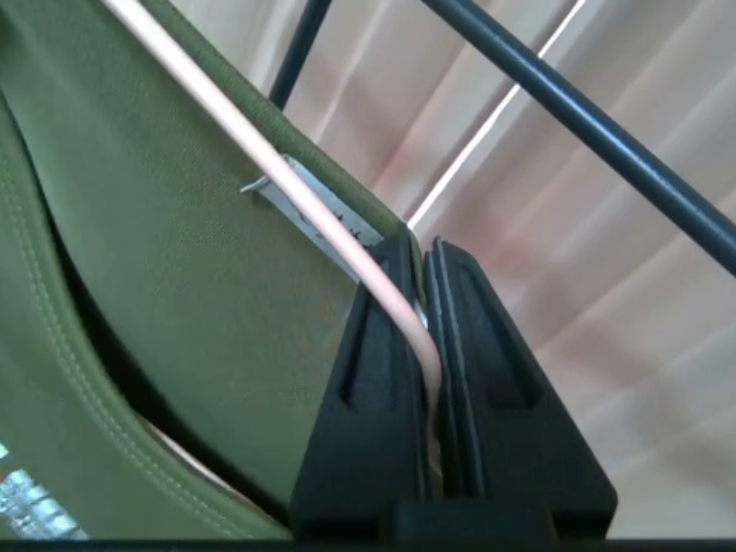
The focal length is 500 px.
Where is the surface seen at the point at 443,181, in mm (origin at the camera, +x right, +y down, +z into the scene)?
(103, -126, 666)

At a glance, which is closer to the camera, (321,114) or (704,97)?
(704,97)

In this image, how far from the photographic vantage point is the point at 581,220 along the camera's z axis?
0.580 m

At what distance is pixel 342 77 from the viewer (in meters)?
0.694

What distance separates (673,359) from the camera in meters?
0.581

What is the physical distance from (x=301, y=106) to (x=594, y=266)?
1.560 feet

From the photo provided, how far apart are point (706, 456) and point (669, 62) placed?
1.556ft

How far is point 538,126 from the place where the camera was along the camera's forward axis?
0.570 m

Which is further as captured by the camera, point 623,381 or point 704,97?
point 623,381

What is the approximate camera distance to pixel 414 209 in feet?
2.331

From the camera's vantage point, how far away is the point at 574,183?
57.0 centimetres

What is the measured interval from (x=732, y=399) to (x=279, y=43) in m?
0.758

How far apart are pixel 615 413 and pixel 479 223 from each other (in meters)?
0.315

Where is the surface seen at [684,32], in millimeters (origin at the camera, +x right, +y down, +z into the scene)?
(298, -229, 454)

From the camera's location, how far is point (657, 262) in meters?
0.550

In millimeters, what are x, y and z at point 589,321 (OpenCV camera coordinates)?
(284, 58, 625)

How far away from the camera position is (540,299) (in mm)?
653

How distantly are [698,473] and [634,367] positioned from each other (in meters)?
0.164

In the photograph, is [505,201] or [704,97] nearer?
[704,97]

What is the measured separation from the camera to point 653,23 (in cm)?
46.7

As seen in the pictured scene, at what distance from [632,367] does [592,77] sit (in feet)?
1.164
